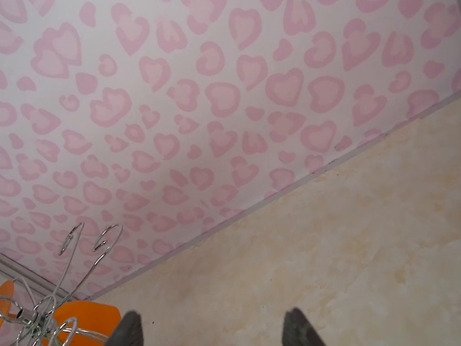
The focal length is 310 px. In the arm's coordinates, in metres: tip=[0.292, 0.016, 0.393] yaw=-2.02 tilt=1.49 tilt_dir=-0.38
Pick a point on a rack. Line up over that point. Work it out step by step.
Rack: at (38, 321)
Where the gripper would land: below the picture
Gap right in the picture ~ -0.275 m
Gap up in the picture ~ 0.131 m
Picture right, in the arm's axes = (cos(yaw), sin(yaw)) = (cos(-2.02), sin(-2.02)) = (-0.434, -0.901)
Picture up, in the arm's axes = (-sin(yaw), cos(yaw)) = (0.901, -0.434)
Move = gap right * picture right + gap up * picture up = -0.275 * (-0.434, -0.901) + 0.131 * (0.901, -0.434) = (0.237, 0.191) m
Goal = tip + move = (0.292, 0.016) + (0.237, 0.191) = (0.529, 0.207) m
Distance to move = sqrt(0.237**2 + 0.191**2) = 0.304 m
Lined up before the move (within 0.02 m)? 0.304 >= 0.02, so no
